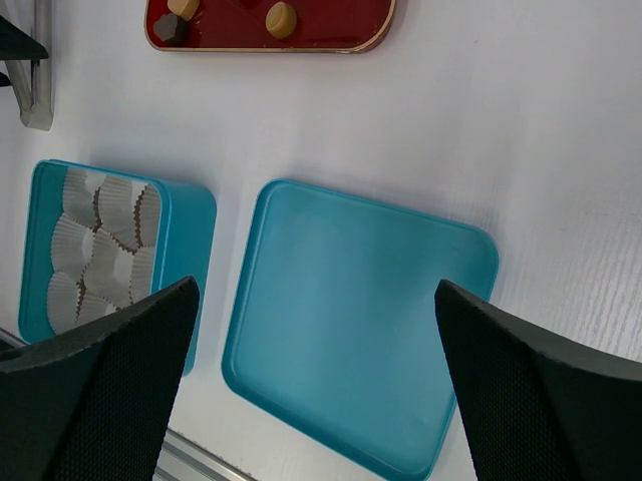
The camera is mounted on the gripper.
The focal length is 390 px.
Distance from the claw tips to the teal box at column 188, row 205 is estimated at 205 mm.
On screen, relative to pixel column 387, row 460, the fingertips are higher.
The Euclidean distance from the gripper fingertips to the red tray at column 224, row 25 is 291 mm.
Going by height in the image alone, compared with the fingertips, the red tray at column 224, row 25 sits higher.
